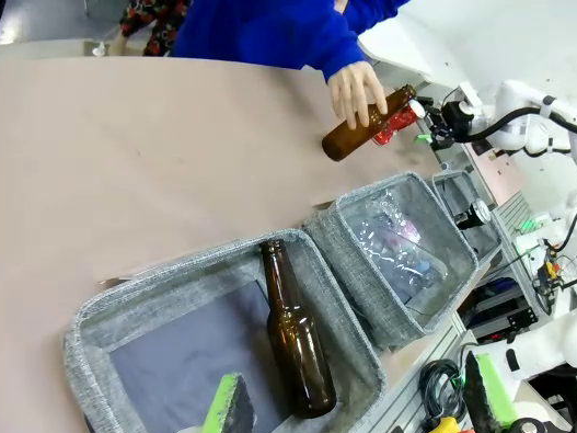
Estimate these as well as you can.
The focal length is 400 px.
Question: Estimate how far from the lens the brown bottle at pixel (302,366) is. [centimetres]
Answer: 40.3 centimetres

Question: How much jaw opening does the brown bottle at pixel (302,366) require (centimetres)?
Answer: 4.8 centimetres

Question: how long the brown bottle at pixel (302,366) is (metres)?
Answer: 0.194 metres

